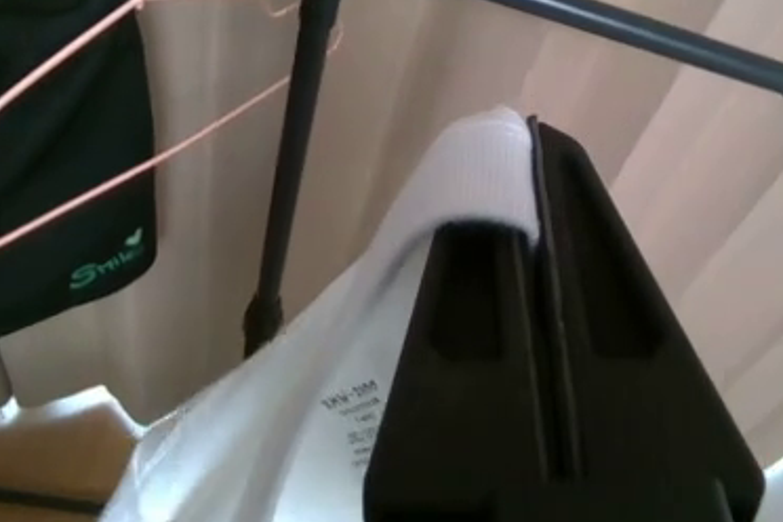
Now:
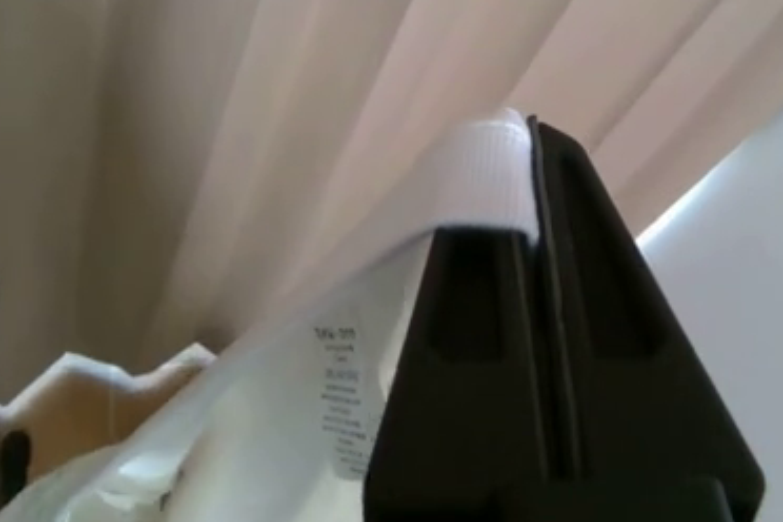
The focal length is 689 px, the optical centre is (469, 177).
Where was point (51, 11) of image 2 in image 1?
[350, 125]
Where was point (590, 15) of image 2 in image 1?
out of view
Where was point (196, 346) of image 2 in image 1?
hidden
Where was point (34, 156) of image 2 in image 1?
[314, 234]
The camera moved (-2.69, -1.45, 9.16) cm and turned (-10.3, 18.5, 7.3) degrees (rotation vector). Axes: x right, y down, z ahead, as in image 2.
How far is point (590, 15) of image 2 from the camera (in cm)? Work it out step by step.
In image 1: out of view, so can't triangulate
Depth: about 79.3 cm
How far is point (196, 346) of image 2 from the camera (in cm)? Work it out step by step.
In image 1: hidden, so can't triangulate
Depth: about 121.4 cm
